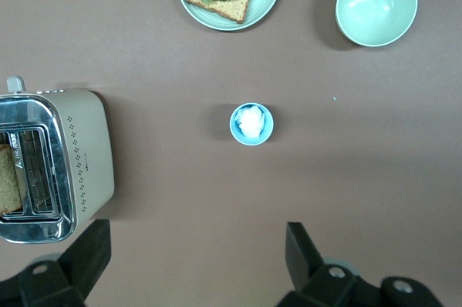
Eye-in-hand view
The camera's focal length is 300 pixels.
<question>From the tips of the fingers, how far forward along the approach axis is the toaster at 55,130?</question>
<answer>303 millimetres</answer>
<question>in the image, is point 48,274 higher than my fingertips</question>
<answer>No</answer>
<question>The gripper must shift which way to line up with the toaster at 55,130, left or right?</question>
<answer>Left</answer>
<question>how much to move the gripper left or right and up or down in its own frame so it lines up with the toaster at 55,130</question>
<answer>244 millimetres left, then 28 millimetres up</answer>
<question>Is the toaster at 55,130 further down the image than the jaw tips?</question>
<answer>No</answer>
